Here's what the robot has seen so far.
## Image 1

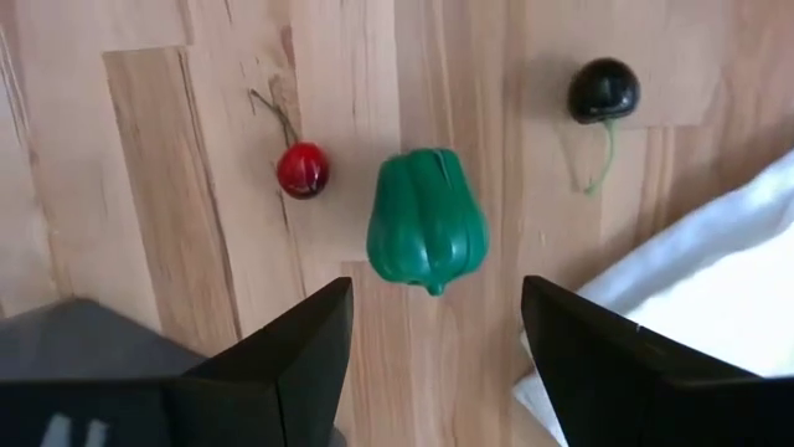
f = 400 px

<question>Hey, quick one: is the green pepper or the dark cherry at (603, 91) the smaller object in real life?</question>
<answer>The dark cherry</answer>
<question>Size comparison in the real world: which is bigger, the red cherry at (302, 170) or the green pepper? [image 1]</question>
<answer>The green pepper</answer>
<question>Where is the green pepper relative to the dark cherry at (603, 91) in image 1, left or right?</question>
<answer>Left</answer>
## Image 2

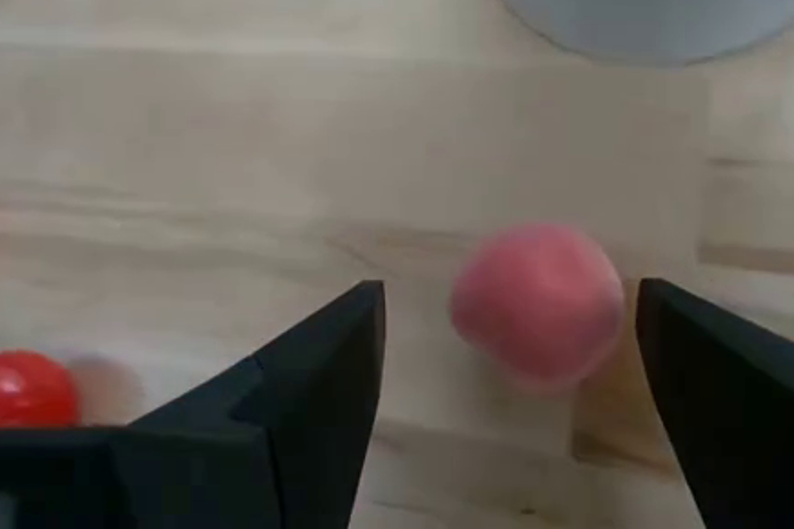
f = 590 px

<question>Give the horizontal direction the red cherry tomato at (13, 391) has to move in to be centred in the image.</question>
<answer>Right</answer>
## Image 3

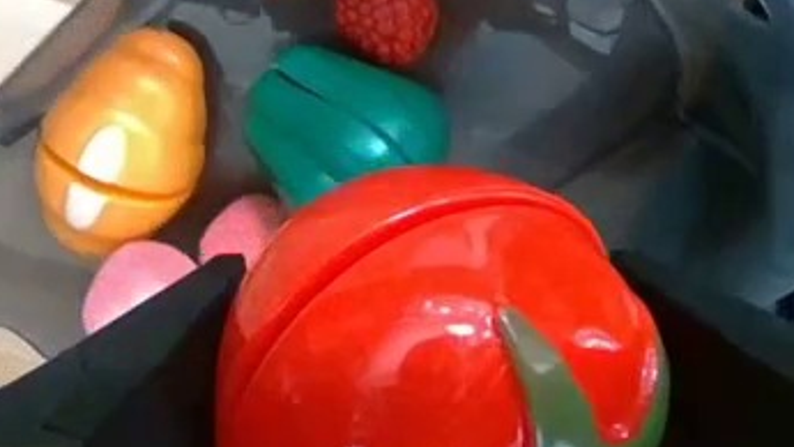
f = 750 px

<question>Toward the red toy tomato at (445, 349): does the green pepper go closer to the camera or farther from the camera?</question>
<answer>Closer</answer>
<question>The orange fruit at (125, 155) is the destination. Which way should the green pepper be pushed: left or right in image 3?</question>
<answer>Left</answer>
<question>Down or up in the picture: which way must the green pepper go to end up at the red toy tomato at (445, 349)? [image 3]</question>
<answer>Down</answer>
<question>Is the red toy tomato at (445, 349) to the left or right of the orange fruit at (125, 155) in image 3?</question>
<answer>Right</answer>
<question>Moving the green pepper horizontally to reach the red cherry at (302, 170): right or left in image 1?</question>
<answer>Left</answer>
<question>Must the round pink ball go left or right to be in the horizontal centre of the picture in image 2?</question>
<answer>Left</answer>
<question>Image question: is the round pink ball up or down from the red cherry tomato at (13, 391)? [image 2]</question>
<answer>Up</answer>
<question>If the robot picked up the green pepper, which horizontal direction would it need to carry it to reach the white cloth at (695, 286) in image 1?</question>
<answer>Right</answer>
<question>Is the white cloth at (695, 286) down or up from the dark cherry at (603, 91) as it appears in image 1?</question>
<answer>Down</answer>
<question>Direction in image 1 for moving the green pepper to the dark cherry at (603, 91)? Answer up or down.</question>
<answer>Up</answer>
